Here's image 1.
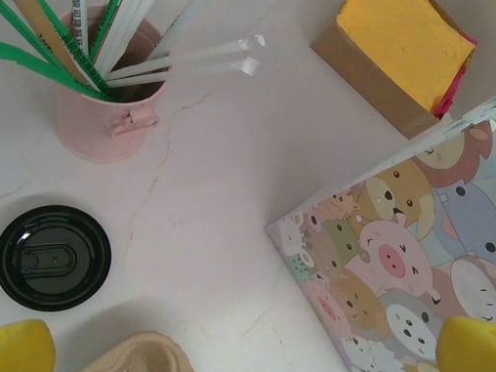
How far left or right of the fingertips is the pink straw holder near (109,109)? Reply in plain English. I'd say 0.099 m to the left.
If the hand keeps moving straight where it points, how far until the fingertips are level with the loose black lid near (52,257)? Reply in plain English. 0.207 m or so.
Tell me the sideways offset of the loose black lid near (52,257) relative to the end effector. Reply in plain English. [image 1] Something like 0.165 m to the left.
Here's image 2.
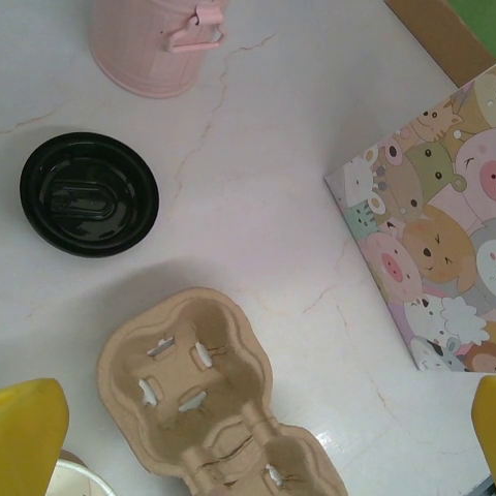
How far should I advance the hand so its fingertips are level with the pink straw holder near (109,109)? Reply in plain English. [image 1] Approximately 0.217 m.
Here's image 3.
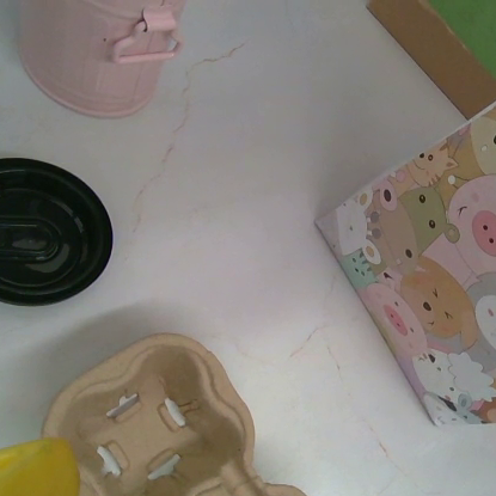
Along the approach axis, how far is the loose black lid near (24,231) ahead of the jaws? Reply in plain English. 0.198 m or so.
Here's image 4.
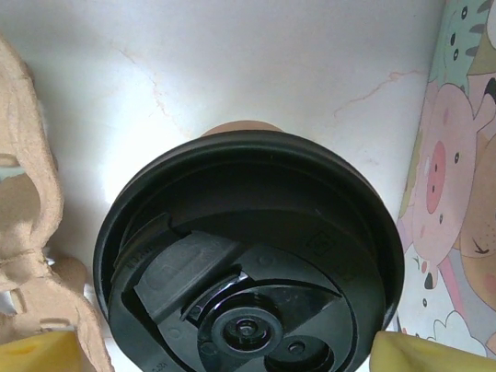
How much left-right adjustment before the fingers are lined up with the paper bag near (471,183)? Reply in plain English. Looks like 0.076 m to the right.
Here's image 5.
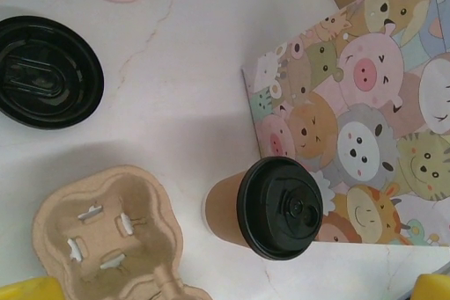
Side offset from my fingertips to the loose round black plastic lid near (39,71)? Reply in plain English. Just about 0.159 m to the left.
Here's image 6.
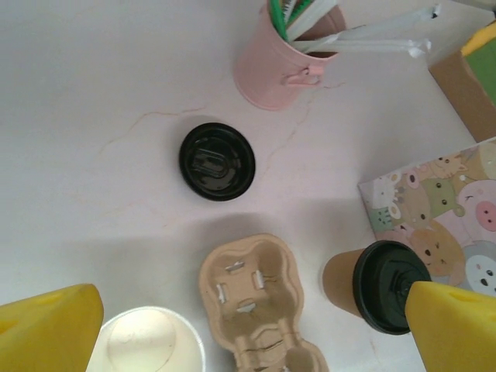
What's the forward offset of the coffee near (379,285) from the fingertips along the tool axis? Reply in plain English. Looks like 0.141 m.
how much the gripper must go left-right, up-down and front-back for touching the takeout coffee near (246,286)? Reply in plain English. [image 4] 0.005 m to the right, 0.019 m up and 0.003 m forward, gripper frame.
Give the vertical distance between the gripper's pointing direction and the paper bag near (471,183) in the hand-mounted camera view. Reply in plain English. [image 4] Jog 0.033 m up.
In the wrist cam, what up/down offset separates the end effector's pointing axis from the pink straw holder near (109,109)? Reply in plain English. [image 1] The pink straw holder near (109,109) is 0.006 m up.
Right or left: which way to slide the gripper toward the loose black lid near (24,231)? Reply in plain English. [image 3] Left, I think.
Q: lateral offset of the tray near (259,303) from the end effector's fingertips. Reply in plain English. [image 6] 0.010 m to the right, more or less.
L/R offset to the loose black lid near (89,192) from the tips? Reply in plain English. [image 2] It's 0.127 m to the left.
